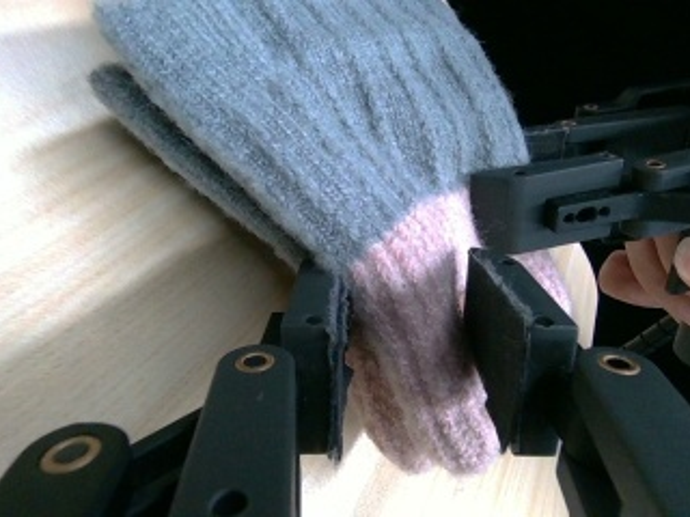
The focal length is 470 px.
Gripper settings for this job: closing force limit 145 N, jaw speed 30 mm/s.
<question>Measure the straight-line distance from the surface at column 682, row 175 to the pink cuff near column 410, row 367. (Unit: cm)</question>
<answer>8.9</answer>
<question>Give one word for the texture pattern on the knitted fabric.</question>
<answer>Ribbed</answer>
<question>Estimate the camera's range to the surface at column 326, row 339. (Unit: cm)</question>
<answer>7.0</answer>
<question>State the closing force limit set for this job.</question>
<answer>The closing force limit is 145 N.</answer>
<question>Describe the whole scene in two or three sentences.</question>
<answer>A knitted item in greyish blue and pink lies on a pale wooden surface, with its pink end between the jaws of a black gripper. Another black mechanical part reaches in from the right, and part of a person's hand is visible at the right edge. The background at the top right is very dark.</answer>
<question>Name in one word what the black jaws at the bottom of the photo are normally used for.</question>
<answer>Gripping</answer>
